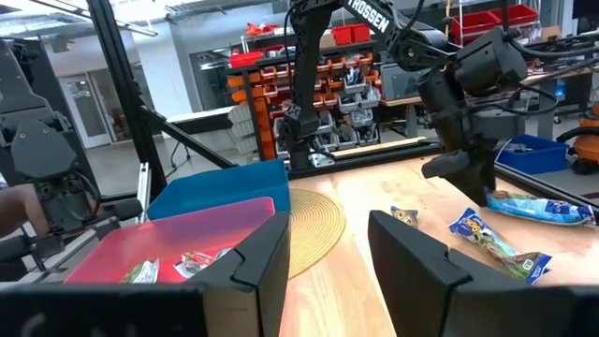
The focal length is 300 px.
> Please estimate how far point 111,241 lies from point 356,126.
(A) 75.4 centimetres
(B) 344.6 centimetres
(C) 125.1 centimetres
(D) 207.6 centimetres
(D) 207.6 centimetres
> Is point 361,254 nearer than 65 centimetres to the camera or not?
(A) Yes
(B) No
(A) Yes
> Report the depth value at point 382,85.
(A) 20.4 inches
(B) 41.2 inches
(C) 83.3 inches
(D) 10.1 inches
(C) 83.3 inches
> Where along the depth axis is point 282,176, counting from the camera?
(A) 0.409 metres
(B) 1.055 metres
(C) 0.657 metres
(C) 0.657 metres
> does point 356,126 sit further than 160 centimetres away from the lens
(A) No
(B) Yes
(B) Yes
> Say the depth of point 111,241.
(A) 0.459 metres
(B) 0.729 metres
(A) 0.459 metres
